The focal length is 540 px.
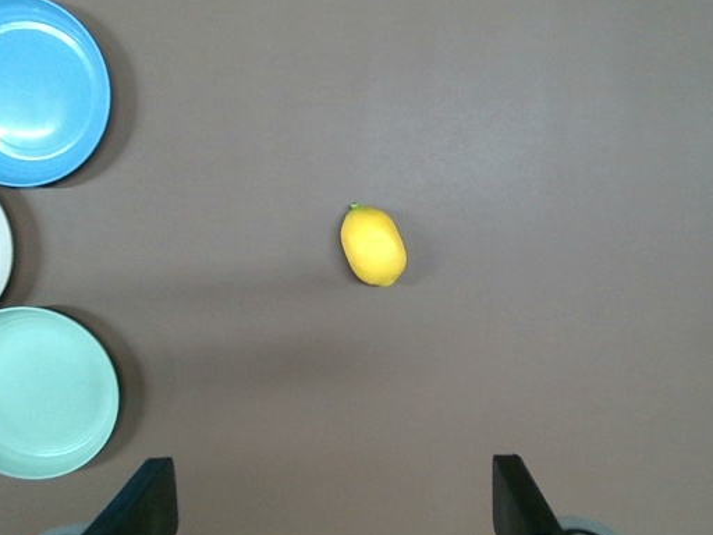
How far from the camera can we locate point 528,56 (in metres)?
0.566

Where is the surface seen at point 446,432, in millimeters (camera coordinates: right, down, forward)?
(104, 191, 620)

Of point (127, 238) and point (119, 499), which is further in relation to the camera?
point (127, 238)

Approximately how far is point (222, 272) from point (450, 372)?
0.281 m

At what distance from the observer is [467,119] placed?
0.576 metres

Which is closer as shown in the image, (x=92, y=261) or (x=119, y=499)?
(x=119, y=499)

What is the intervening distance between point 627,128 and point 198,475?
62.4 centimetres

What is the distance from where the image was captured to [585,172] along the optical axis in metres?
0.579

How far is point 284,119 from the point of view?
0.584 metres

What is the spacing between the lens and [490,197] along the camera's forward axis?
1.921 feet

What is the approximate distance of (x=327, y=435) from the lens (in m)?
0.626

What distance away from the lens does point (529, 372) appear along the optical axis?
60.8 centimetres

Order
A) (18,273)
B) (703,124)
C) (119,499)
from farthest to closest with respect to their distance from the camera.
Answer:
(18,273)
(703,124)
(119,499)

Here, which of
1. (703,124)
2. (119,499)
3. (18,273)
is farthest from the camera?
(18,273)

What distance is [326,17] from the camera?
569 mm

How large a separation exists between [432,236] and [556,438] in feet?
0.907

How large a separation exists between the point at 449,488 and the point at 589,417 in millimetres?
183

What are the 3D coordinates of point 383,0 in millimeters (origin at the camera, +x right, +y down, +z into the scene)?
(29, -281, 565)

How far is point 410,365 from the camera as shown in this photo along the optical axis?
2.008 ft

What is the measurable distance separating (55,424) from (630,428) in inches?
26.25

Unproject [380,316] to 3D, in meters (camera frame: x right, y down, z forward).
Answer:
(0.028, 0.055, 0.606)

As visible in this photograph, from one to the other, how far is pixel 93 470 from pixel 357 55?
0.565 m

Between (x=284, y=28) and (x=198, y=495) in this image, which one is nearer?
(x=284, y=28)
